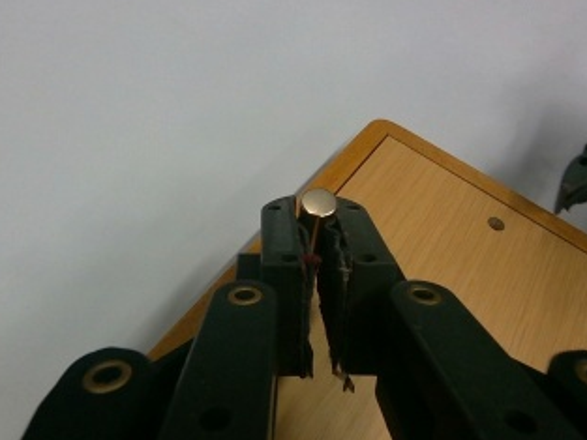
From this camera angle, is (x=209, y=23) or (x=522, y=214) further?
(x=209, y=23)

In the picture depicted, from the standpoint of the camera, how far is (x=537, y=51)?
25.5 centimetres

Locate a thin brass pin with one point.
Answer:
(319, 201)

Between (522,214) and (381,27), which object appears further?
(381,27)

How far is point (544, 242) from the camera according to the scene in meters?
0.141

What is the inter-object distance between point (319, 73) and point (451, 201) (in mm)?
102

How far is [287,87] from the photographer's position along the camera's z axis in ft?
0.647

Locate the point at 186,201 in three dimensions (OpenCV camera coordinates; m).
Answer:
(-0.040, -0.007, 0.151)

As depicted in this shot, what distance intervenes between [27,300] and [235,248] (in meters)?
0.068

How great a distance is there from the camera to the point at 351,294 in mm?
62

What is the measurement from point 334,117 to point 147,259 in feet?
0.352

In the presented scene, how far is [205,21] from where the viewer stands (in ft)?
0.713

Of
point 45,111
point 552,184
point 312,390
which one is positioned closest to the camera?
point 312,390

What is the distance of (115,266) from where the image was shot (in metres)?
0.132

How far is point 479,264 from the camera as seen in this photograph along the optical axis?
132mm

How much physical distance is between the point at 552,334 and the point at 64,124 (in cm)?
18.9

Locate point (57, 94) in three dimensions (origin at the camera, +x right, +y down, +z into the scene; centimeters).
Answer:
(-10.3, -5.5, 17.0)

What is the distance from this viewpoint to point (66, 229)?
136 mm
